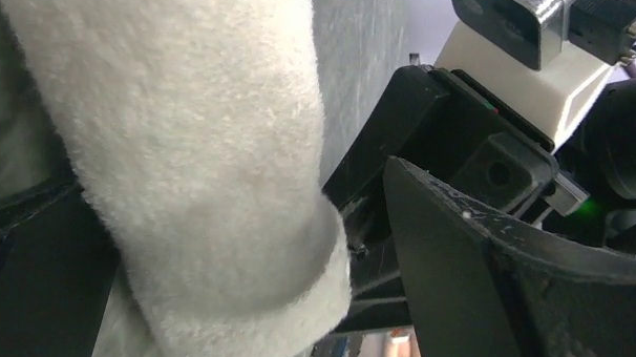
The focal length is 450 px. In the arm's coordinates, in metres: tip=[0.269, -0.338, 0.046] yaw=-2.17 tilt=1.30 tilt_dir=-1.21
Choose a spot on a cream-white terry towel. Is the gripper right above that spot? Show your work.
Cream-white terry towel: pixel (162, 20)
Where the gripper would land: (158, 160)
Error right in the image ~ -0.063 m
Error up in the image ~ 0.033 m
Image right, in the arm's axes = (cos(yaw), sin(yaw)) = (cos(-2.17), sin(-2.17)) = (-0.564, -0.826)
Image up, in the arm's axes = (-sin(yaw), cos(yaw)) = (0.826, -0.564)
Move = error right * image right + error up * image up = -0.063 * (-0.564, -0.826) + 0.033 * (0.826, -0.564) = (0.063, 0.033) m
New position = tip + move = (0.269, -0.338) + (0.063, 0.033) = (0.332, -0.305) m
Length of the move = sqrt(0.063**2 + 0.033**2) = 0.071 m
Lined up (within 0.02 m)? 0.071 >= 0.02, so no
